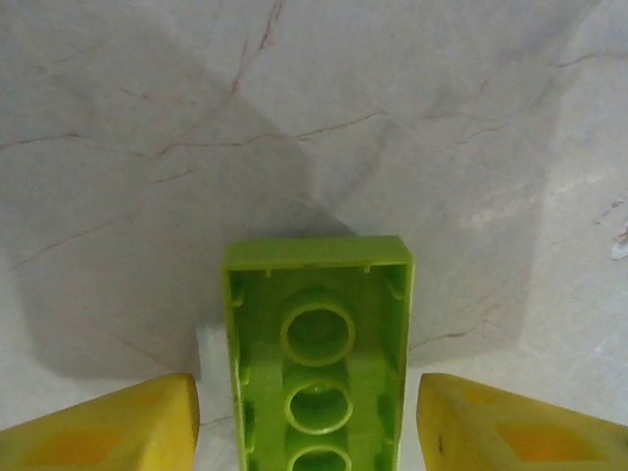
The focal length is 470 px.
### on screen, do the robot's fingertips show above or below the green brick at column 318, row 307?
below

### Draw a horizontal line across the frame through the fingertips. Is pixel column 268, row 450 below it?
yes

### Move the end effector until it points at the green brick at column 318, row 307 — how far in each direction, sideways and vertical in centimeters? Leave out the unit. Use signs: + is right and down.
(0.2, -2.4)

